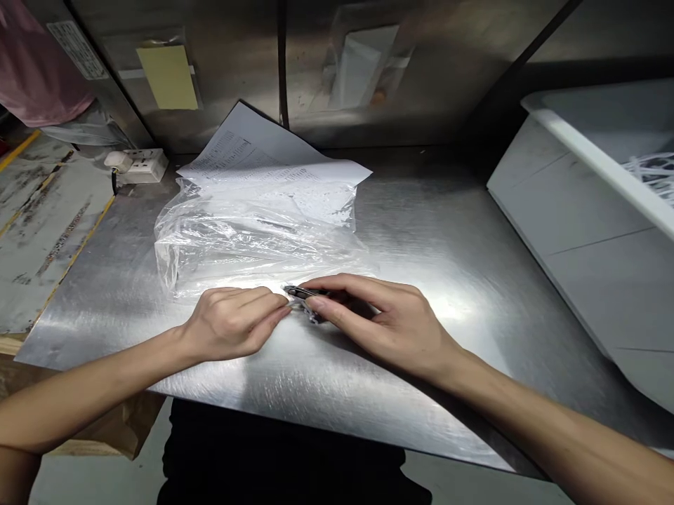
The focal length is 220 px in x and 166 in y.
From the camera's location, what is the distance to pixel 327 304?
22.2 centimetres

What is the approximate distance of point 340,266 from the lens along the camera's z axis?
0.318m

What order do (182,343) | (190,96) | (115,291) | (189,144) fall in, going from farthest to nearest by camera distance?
(189,144), (190,96), (115,291), (182,343)

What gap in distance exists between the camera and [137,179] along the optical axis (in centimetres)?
30.7

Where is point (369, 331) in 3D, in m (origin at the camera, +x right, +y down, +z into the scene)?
(0.023, 0.085, 0.209)

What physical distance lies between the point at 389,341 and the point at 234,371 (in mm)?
173

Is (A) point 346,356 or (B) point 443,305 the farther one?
(B) point 443,305

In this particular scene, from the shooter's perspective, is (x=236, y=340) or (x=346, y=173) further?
(x=346, y=173)

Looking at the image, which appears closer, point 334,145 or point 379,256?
point 379,256

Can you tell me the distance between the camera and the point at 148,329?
224 millimetres

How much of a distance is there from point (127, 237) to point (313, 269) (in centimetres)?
31.8

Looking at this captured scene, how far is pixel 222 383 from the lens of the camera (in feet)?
0.727

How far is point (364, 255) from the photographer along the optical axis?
13.03 inches

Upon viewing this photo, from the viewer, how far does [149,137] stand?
309mm

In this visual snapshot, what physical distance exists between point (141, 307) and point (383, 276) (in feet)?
1.104

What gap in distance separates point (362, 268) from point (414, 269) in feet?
0.235

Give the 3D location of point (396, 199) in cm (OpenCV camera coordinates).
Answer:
(8.2, -11.0, 41.3)

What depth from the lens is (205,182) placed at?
1.147ft

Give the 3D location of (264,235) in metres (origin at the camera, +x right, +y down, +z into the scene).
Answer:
(-0.103, -0.035, 0.325)

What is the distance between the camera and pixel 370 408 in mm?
259

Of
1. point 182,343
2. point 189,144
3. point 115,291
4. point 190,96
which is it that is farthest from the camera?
point 189,144

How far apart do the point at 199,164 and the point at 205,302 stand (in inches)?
15.05

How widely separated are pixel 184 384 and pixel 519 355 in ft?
1.181
